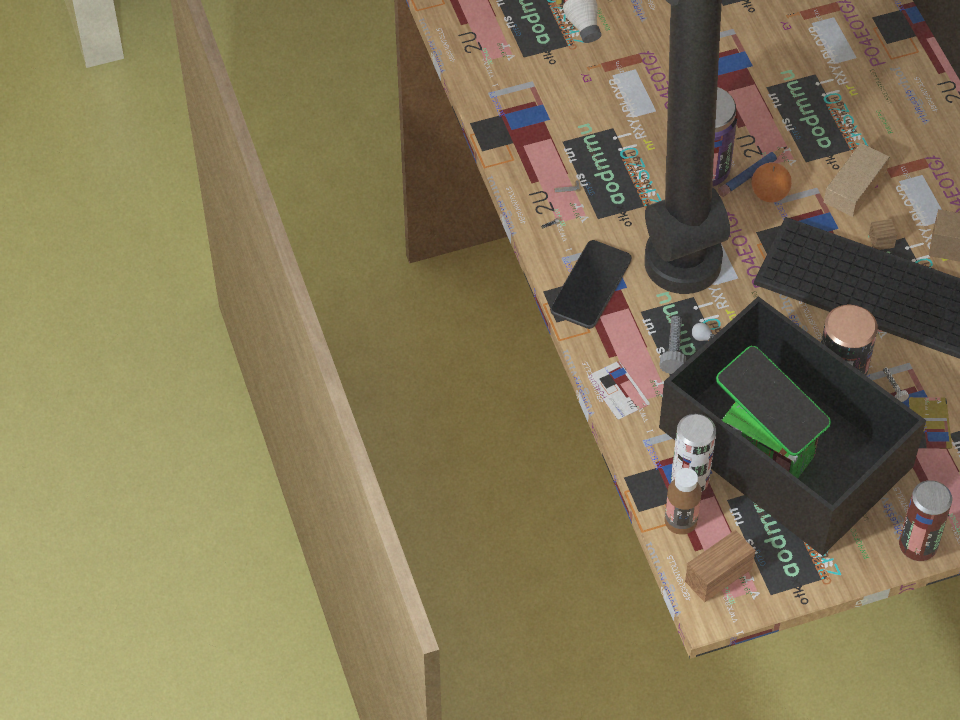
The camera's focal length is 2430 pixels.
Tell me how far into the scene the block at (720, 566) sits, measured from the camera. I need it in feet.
10.7 ft
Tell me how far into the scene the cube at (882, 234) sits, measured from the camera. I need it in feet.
11.8 ft
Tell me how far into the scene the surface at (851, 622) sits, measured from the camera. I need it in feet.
13.6 ft
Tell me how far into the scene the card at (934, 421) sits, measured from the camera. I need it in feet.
11.3 ft
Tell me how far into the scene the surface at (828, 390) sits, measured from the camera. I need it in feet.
11.3 ft
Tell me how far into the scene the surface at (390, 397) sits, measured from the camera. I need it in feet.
14.4 ft
